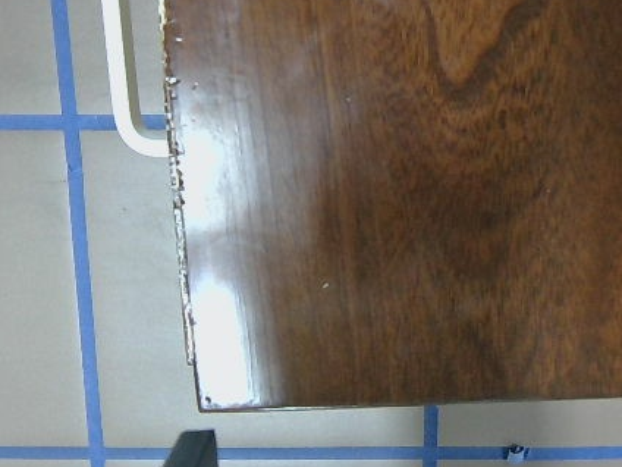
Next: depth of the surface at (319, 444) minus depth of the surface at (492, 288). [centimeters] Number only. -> 33.2
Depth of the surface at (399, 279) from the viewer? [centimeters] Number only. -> 17.2
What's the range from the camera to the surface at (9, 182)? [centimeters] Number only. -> 47.4
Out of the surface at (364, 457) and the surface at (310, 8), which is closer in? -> surface at (310, 8)
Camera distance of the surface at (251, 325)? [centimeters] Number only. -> 17.8
